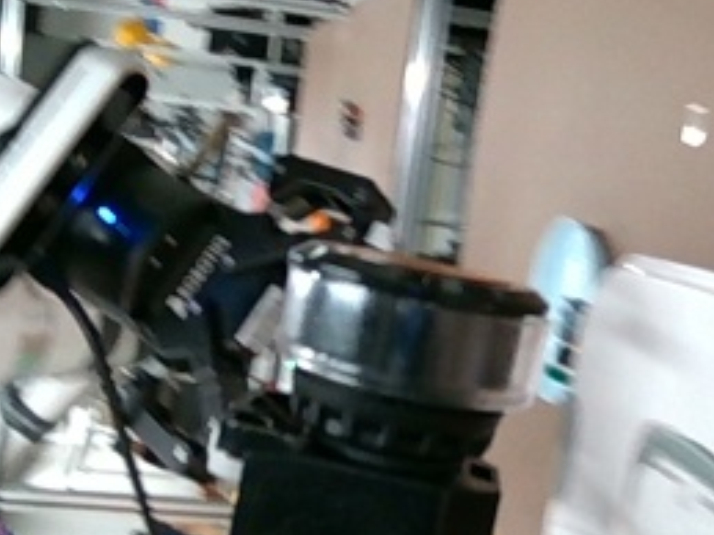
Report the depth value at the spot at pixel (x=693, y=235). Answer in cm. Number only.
82.5
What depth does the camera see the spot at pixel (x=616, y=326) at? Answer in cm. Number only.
57.1
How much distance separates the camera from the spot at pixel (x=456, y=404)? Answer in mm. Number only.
128
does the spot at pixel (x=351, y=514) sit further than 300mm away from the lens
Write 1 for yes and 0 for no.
0
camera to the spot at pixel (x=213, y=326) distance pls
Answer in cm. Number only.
38.6
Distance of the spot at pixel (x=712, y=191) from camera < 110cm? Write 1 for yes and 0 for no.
1
